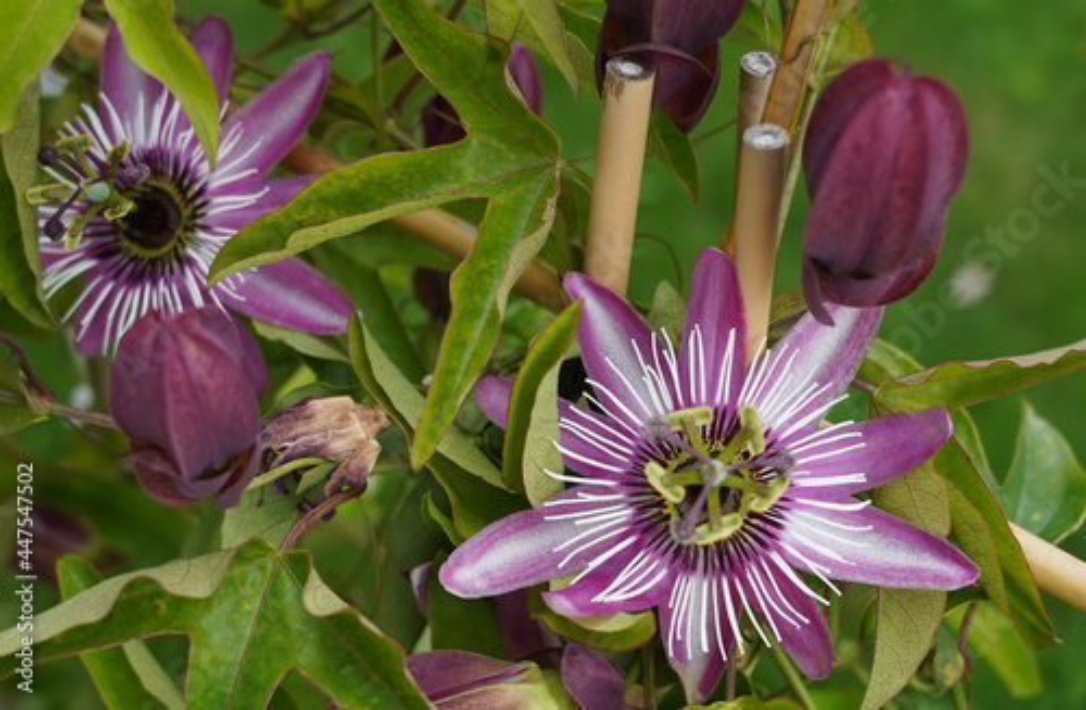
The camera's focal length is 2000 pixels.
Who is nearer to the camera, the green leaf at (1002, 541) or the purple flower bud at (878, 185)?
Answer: the purple flower bud
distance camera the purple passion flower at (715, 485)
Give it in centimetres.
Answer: 33.6 cm
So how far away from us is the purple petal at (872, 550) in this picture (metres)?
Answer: 0.332 m
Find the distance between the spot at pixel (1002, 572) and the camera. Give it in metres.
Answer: 0.348 m
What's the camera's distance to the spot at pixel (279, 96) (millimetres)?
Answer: 383 mm
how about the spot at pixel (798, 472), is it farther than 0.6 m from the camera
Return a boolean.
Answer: false
